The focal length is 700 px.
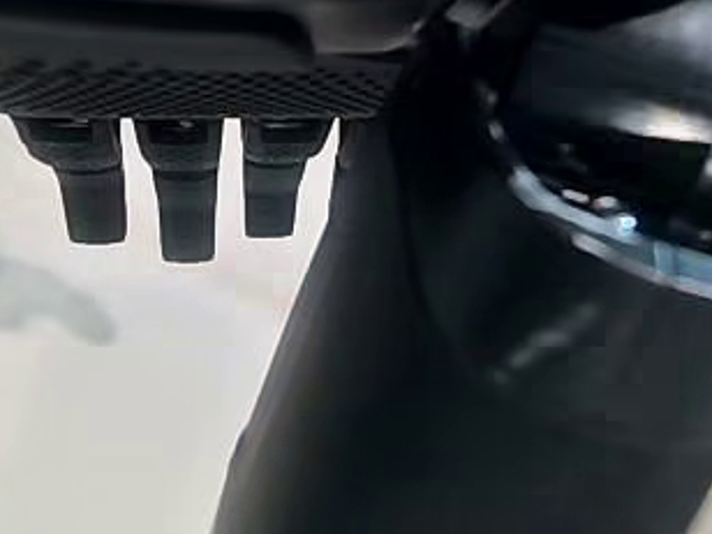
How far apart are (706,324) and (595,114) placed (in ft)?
0.07

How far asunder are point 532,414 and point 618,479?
1.1cm

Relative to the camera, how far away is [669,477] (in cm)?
7.3

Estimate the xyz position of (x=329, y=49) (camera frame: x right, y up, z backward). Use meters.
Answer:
(-0.003, 0.021, -0.066)

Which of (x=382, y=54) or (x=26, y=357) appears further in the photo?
(x=26, y=357)

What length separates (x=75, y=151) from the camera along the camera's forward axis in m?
0.11

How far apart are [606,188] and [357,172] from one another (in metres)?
0.02

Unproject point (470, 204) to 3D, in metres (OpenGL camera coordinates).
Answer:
(0.010, 0.006, -0.064)

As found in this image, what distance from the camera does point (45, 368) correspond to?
10.56 inches

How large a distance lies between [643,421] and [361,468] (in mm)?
27

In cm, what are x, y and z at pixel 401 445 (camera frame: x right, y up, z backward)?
(0.4, -1.8, -7.4)

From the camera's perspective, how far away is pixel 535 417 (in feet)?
0.22

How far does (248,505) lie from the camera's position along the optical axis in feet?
0.30

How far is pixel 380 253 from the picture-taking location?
70 mm

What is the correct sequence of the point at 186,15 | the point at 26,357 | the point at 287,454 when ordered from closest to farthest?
the point at 186,15, the point at 287,454, the point at 26,357

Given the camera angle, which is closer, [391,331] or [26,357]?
[391,331]

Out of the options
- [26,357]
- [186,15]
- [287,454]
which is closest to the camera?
[186,15]

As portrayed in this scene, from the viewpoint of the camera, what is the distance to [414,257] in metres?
0.07

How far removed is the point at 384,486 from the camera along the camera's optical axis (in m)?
0.08

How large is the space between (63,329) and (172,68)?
0.23 metres

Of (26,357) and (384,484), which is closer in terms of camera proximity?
(384,484)

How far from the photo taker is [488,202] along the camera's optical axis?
62 mm
